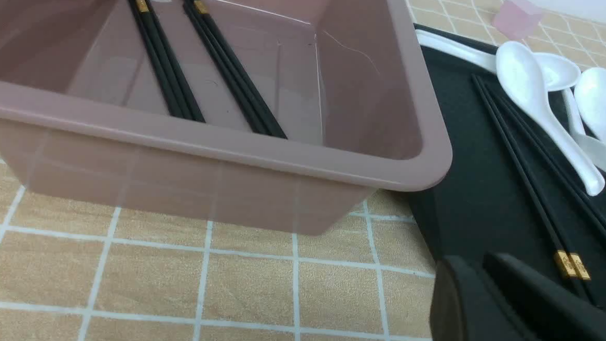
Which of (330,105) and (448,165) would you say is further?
(330,105)

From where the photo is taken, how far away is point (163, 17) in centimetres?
37.5

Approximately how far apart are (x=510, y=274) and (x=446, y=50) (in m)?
0.375

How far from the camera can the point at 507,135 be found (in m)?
0.390

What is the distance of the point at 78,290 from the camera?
0.686 ft

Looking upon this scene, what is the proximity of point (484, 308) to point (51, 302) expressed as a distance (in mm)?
184

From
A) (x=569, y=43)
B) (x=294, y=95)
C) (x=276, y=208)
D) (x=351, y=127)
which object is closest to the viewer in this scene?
(x=276, y=208)

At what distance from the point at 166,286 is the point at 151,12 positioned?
23.6 cm

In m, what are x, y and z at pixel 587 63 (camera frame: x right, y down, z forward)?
(0.330, -0.124, 0.553)

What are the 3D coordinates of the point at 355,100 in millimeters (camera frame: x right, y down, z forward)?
(34, -45, 306)

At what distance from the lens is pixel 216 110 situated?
12.55 inches

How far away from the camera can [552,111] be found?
0.426 metres

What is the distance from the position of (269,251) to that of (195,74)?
0.510 feet

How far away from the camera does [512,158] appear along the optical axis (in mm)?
371

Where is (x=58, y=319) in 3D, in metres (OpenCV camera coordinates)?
(-0.104, 0.064, 0.199)

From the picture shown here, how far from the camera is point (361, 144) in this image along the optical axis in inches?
10.96

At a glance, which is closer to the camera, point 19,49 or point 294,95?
point 19,49

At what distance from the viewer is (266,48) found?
38.7 cm

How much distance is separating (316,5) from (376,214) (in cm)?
21.6

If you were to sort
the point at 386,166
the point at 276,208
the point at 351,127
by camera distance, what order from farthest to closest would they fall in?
the point at 351,127 > the point at 276,208 > the point at 386,166

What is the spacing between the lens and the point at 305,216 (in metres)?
0.241

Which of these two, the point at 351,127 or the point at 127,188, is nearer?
the point at 127,188
